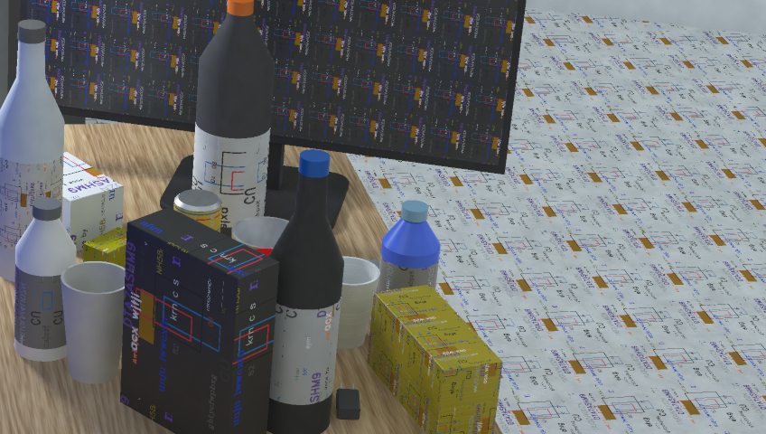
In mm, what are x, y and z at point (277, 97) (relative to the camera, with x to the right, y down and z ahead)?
(-130, -148, 2608)

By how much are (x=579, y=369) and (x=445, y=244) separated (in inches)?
21.54

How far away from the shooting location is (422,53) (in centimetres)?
255.8

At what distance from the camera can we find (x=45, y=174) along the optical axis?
236.3 cm

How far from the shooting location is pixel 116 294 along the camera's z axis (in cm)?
217.8

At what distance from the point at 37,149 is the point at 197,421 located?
1.338 feet

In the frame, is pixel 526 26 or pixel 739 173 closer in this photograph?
pixel 739 173

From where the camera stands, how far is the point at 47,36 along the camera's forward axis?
8.581 ft

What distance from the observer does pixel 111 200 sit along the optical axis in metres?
2.50

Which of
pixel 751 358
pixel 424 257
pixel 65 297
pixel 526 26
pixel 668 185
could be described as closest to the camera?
pixel 65 297

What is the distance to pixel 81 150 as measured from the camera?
2753 mm

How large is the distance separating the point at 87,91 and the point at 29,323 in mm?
480

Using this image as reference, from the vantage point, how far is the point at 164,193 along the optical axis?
2.64 metres

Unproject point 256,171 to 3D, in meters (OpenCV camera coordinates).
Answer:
(-0.148, -0.054, 2.482)

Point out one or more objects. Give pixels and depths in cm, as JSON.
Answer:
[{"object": "cup", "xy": [93, 319], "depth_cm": 218.5}]

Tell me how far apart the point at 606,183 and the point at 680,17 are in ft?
3.72

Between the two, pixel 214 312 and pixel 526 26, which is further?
pixel 526 26

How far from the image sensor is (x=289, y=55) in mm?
2582
